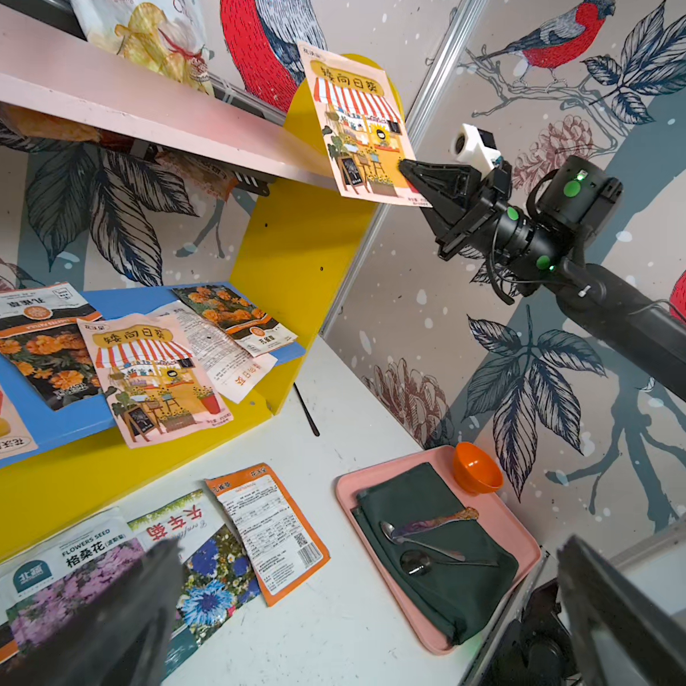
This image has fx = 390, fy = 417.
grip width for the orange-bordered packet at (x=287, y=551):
3.5 inches
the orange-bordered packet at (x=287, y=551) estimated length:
6.6 inches
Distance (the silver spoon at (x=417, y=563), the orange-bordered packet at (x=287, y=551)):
8.1 inches
